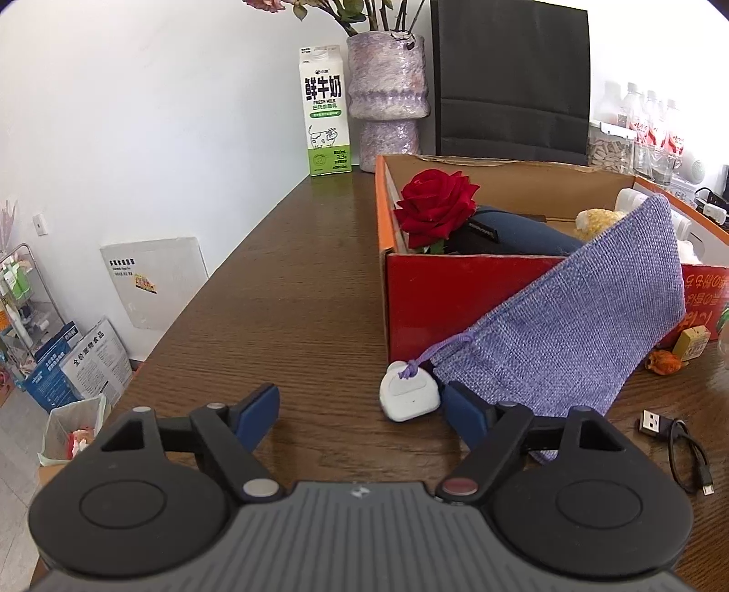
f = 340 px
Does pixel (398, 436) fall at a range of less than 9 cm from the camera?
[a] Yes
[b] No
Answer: b
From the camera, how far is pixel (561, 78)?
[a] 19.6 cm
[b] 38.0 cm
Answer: b
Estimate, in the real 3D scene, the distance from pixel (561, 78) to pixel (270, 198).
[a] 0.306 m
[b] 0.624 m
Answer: b
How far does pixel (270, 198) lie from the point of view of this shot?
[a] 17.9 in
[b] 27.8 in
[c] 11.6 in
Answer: b
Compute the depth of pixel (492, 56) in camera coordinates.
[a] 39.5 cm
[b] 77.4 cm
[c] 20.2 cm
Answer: a
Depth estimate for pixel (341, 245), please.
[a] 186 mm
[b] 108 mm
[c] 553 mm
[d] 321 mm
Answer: d
